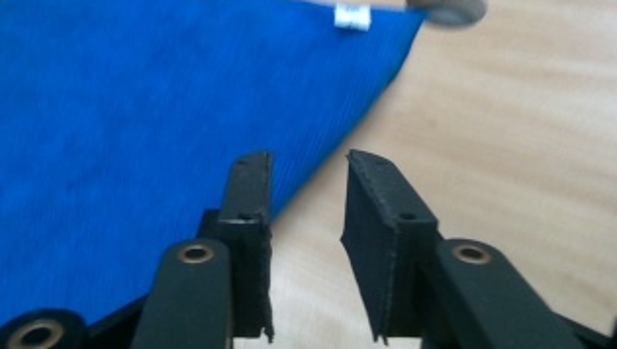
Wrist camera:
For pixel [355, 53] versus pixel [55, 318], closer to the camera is pixel [55, 318].
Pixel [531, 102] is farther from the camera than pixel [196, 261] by 16.3cm.
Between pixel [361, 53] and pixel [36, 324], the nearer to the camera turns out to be pixel [36, 324].
